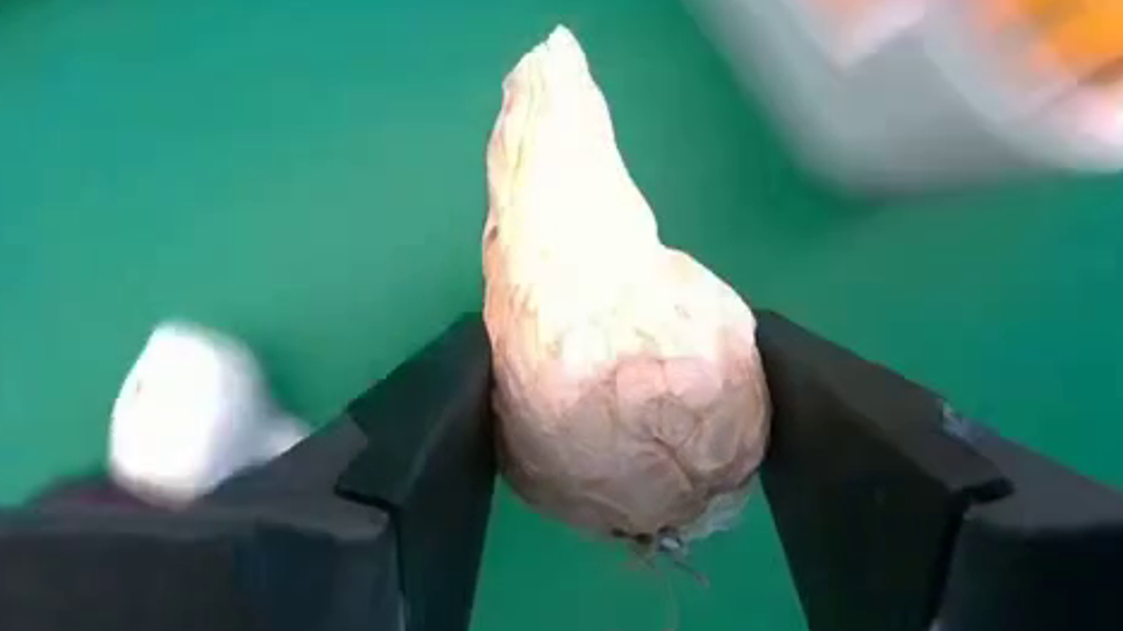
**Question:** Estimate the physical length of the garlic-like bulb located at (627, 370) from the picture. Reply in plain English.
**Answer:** around 0.063 m

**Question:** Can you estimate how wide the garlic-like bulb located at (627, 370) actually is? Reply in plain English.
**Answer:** Around 0.030 m, I'd say.

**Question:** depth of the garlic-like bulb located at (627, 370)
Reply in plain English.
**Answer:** I'd estimate 0.087 m.

